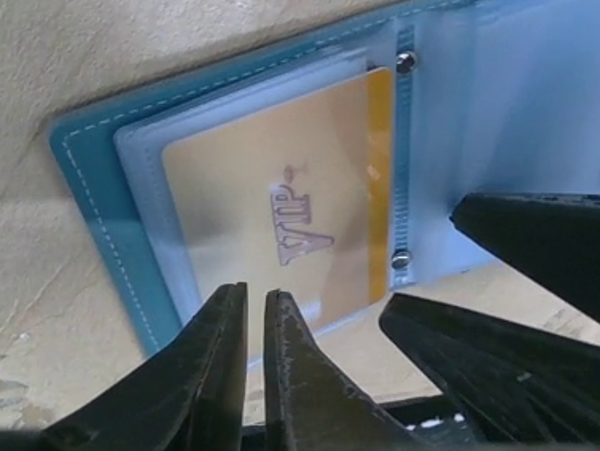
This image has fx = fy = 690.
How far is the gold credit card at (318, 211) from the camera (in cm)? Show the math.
Actual size ~ 5.5 cm
Endpoints: (189, 258), (388, 187)
Size in pixels = sqrt((388 - 189)**2 + (258 - 187)**2) = 211 px
Distance = focal length * actual size / size in pixels = 690 * 5.5 / 211 = 18.0 cm
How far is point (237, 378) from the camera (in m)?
0.124
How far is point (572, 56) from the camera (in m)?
0.174
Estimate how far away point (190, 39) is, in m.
0.137
